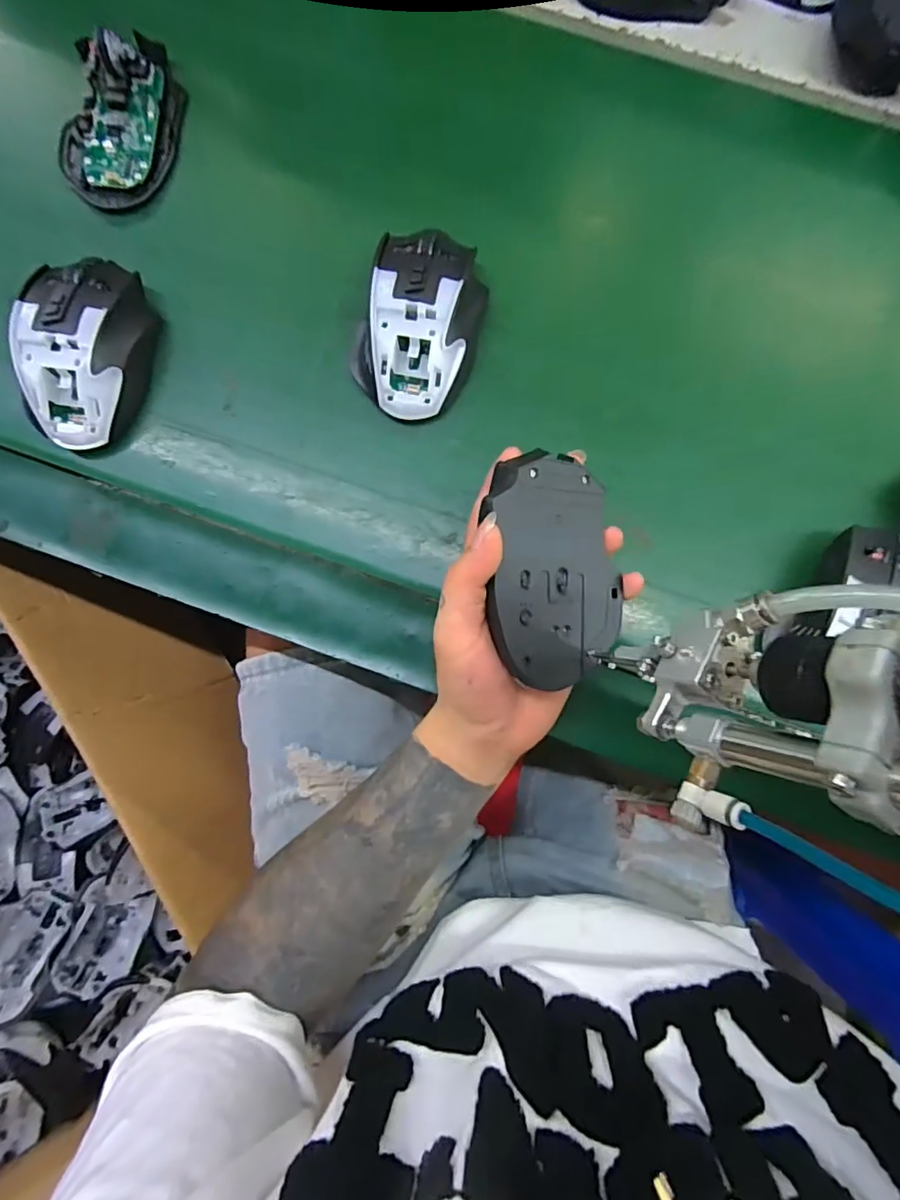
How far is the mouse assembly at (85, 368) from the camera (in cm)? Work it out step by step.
Edges: (85, 259), (85, 455)
True size ≈ 11.9 cm
Apparent size = 455 − 259 = 196 px
Focal length ≈ 560 px
Distance = focal length × true size ÷ apparent size = 560 × 11.9 ÷ 196 = 34.0 cm
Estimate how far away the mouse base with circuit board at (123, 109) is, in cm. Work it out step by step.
Edges: (139, 33), (110, 214)
True size ≈ 12.0 cm
Apparent size = √((139 − 110)² + (214 − 33)²) = 183 px
Distance = focal length × true size ÷ apparent size = 560 × 12.0 ÷ 183 = 36.7 cm
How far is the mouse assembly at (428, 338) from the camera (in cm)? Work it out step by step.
Edges: (441, 230), (401, 422)
True size ≈ 11.8 cm
Apparent size = √((441 − 401)² + (422 − 230)²) = 196 px
Distance = focal length × true size ÷ apparent size = 560 × 11.8 ÷ 196 = 33.7 cm
